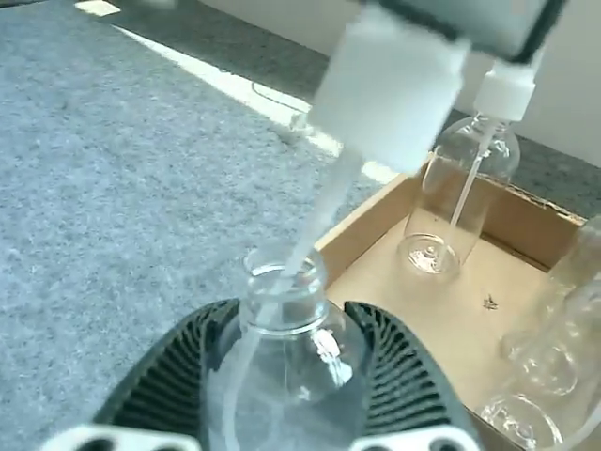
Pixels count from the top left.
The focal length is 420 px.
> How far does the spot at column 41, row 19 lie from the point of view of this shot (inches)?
19.6in.
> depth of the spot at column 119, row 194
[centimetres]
28.7cm.
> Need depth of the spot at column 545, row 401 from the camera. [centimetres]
20.8cm.
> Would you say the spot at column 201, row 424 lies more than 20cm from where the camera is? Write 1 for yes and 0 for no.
0
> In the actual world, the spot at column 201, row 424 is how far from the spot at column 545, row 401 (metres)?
0.191m.
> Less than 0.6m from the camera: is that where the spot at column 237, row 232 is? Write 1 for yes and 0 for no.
1
